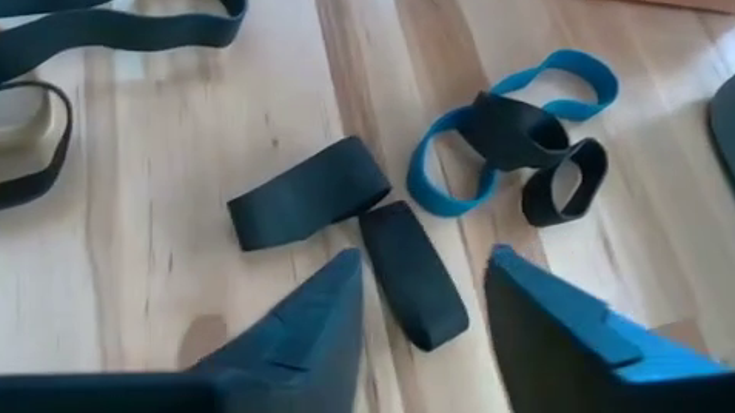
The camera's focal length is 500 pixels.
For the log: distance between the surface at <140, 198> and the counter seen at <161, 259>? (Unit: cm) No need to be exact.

Estimated: 2 cm.

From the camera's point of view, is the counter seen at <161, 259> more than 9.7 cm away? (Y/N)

Y.

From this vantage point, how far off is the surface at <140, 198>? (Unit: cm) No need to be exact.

Roughly 18 cm from the viewpoint.

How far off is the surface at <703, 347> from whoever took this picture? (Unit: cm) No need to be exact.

Its depth is about 25 cm.

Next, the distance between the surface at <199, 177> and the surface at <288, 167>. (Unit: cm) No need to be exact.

I'd say 3 cm.

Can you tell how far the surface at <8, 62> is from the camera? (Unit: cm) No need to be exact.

About 15 cm.

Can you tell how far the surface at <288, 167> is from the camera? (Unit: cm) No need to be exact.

20 cm from the camera.

